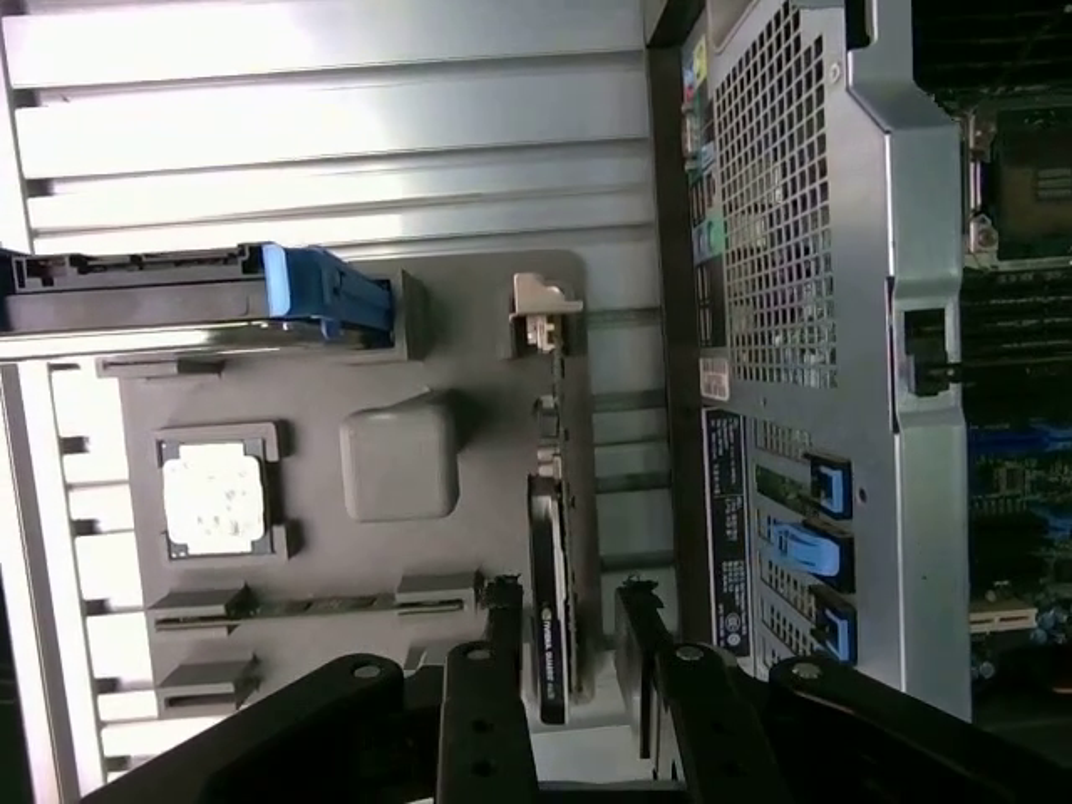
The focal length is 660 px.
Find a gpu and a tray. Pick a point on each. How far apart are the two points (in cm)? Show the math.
Gpu: at (555, 555), depth ≈ 23.9 cm
Tray: at (478, 335), depth ≈ 30.5 cm
Offset across the image ≈ 9.3 cm
Depth offset = 30.5 - 23.9 = 6.6 cm
Distance = sqrt(offset across the image^2 + depth offset^2) = sqrt(9.3^2 + 6.6^2) = 11.4 cm
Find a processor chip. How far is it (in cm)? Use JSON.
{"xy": [213, 499], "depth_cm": 29.3}
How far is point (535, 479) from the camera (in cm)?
24.9
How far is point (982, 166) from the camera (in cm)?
29.2
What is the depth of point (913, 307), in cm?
14.8
